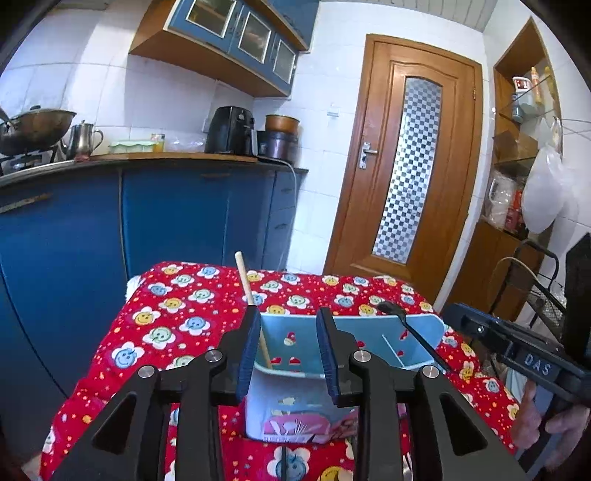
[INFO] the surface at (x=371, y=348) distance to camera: 8.0 inches
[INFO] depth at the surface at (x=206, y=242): 33.5 inches
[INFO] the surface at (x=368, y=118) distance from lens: 48.7 inches
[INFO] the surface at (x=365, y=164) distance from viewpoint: 52.8 inches
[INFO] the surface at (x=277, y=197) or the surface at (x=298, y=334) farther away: The surface at (x=277, y=197)
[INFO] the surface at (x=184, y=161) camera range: 24.1 inches
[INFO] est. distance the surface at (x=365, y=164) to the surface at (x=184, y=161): 44.4 inches
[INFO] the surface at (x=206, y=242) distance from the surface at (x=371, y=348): 30.6 inches
